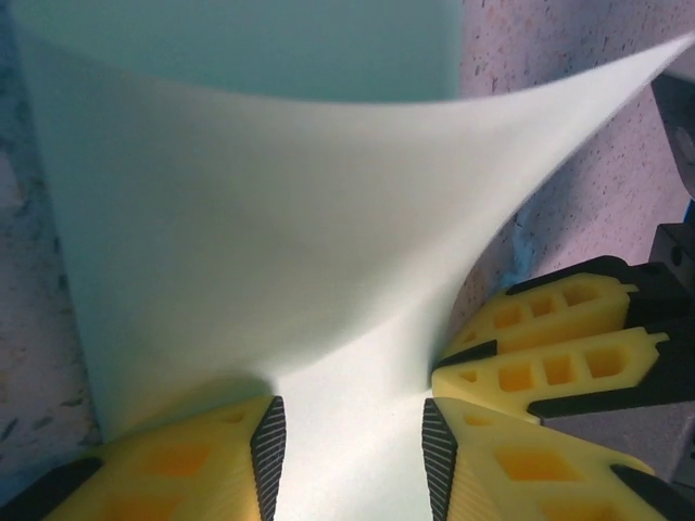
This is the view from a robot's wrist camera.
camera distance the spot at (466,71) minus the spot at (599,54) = -2.1 in
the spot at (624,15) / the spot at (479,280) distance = 4.7 in
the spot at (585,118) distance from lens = 6.5 in
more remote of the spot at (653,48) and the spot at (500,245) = The spot at (653,48)
